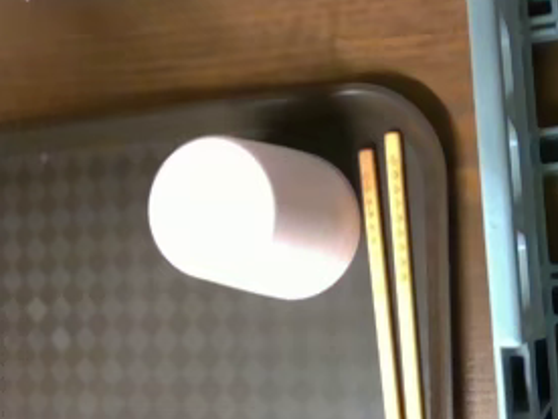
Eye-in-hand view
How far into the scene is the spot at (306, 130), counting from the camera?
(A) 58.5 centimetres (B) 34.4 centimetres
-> (B)
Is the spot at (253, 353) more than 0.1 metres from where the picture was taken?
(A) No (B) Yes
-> (B)
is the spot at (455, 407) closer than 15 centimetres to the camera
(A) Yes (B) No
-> (B)
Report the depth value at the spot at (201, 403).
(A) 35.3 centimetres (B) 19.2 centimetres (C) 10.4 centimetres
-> (A)
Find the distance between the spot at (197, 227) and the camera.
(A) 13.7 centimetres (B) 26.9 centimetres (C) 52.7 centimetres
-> (B)
